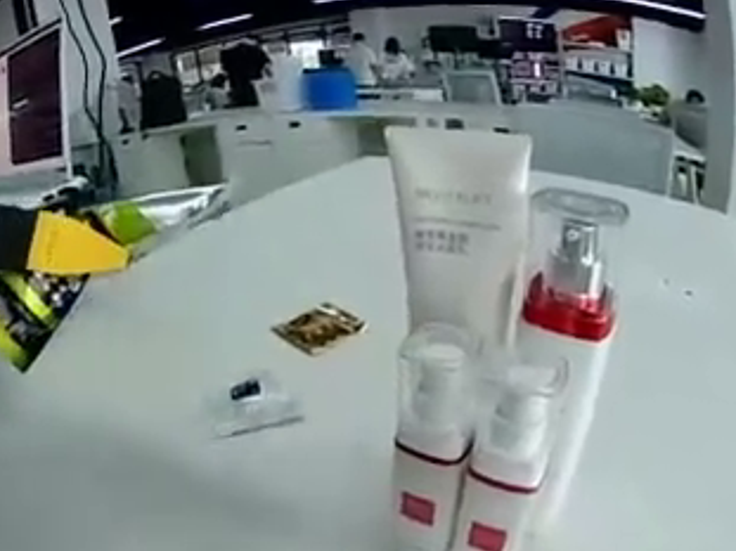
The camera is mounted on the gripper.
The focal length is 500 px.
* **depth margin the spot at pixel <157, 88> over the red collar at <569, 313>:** 292.0 centimeters
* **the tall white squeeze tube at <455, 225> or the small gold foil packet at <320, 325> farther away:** the small gold foil packet
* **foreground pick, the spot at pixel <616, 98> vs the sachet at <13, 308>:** the sachet at <13, 308>
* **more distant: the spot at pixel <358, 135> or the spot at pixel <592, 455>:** the spot at pixel <358, 135>
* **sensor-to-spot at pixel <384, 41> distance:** 472.0 centimeters
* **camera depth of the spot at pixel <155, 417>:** 31.8 centimeters
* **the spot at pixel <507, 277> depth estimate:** 20.3 centimeters
